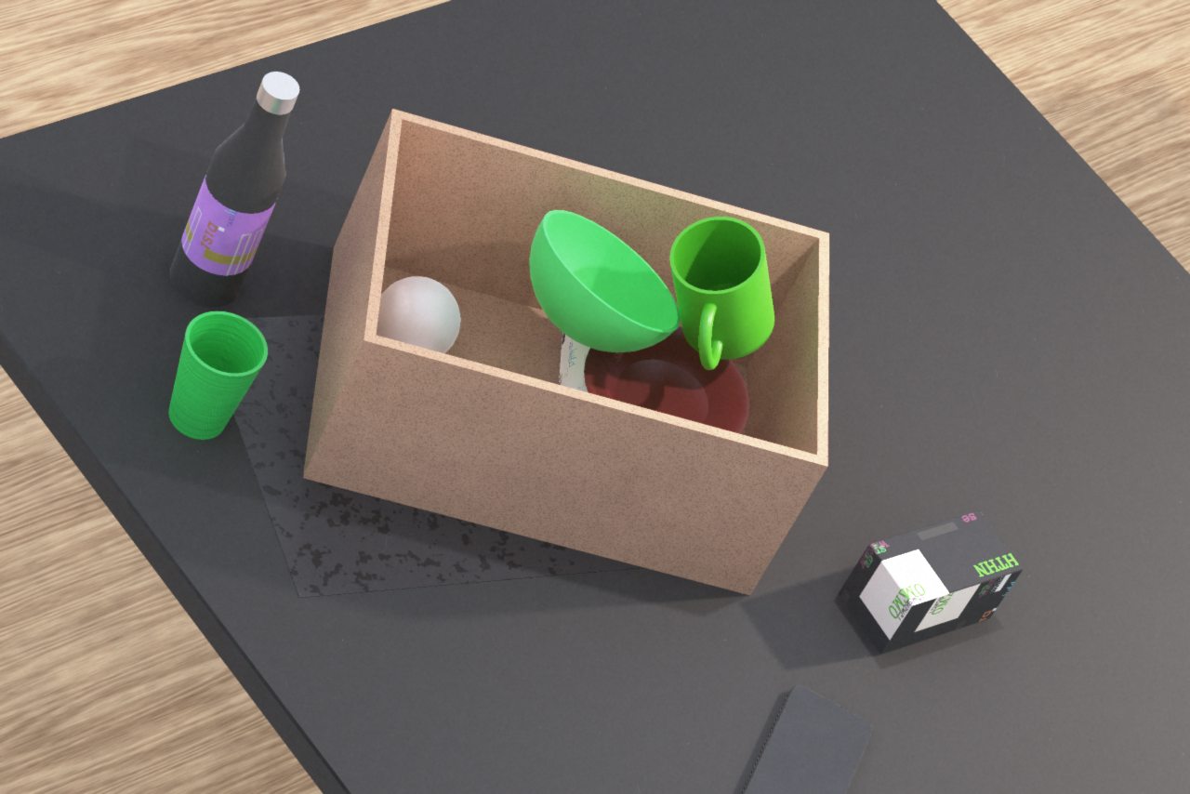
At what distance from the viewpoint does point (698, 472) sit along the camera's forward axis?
116.05 inches

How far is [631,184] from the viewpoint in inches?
120.83

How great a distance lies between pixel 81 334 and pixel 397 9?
6.031 feet

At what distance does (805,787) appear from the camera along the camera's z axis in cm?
293.2

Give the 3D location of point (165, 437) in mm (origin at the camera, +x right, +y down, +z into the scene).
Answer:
(-339, 32, 2954)

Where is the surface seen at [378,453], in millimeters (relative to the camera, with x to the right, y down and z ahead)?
(-170, 44, 2948)

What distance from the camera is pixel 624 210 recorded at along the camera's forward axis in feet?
10.14

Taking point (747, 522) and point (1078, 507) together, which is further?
point (1078, 507)

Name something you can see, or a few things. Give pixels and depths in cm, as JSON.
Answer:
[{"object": "box", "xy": [930, 581], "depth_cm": 303.5}, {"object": "ball", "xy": [419, 313], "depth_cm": 303.9}]

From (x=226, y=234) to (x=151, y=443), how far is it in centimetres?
18.3

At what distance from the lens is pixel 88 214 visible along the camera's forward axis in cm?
308.2

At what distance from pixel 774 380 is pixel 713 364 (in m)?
0.15

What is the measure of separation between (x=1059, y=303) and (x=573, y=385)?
22.52 inches

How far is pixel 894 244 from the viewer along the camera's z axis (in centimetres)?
339.3

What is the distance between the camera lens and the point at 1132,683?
10.289 feet

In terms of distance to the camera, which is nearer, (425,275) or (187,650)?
(425,275)

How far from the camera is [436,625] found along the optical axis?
9.591ft

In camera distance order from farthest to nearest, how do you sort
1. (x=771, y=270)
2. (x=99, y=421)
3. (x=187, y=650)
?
(x=187, y=650) → (x=771, y=270) → (x=99, y=421)
